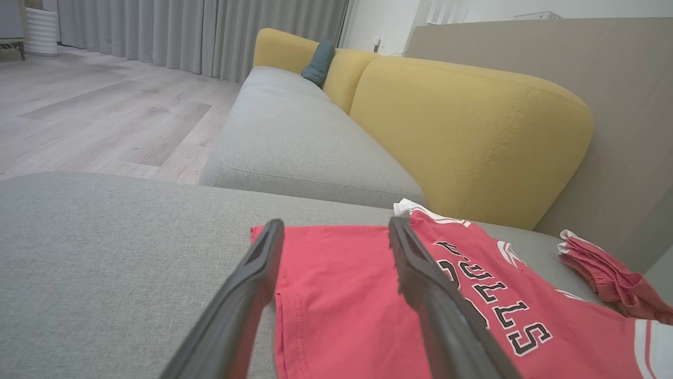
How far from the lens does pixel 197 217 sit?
1.020 feet

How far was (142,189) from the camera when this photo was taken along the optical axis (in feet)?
1.130

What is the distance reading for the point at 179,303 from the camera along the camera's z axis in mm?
205

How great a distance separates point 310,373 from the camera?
0.179 meters

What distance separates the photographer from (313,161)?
2.098ft

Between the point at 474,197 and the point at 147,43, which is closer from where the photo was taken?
the point at 474,197

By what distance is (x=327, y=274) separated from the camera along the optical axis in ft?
0.866

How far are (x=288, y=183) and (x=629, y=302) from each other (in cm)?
58.5

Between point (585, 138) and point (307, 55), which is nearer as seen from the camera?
point (585, 138)

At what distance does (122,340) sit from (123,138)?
4.672 feet

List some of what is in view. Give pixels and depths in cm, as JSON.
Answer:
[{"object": "yellow backrest", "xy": [464, 131], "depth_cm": 68.9}, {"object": "garment", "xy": [339, 306], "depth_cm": 23.5}, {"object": "wooden floor", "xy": [68, 115], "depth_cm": 130.2}]

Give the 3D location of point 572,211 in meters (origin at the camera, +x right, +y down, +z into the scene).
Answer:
(0.642, 0.059, 0.702)

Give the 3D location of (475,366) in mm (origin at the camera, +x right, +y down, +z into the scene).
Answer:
(28, 36, 51)

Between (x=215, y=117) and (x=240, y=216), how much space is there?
1820 mm

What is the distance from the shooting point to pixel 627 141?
61.7 centimetres

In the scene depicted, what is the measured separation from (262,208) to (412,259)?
31.7 cm

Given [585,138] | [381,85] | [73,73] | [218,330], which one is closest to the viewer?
[218,330]

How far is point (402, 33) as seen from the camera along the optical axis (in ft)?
5.921
